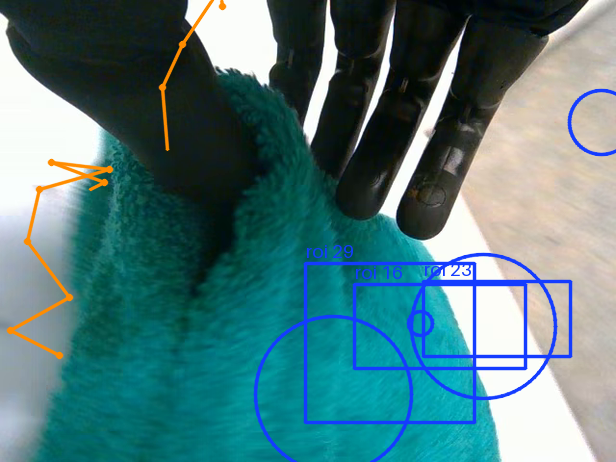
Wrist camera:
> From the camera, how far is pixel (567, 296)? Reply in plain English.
Close to 591 mm.
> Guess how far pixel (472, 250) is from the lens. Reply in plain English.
Its depth is about 616 mm.
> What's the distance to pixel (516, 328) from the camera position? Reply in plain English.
Around 564 mm.
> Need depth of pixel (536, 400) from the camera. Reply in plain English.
Close to 463 mm.
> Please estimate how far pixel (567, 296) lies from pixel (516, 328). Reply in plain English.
My estimate is 108 mm.
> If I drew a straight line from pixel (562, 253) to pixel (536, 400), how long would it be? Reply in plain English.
266 mm or so.
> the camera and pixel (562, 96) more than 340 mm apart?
yes
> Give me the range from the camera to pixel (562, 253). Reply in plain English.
It's 615 mm away.
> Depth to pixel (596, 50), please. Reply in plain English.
Looks like 684 mm.
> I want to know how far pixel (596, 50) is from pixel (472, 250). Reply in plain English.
448 mm or so.
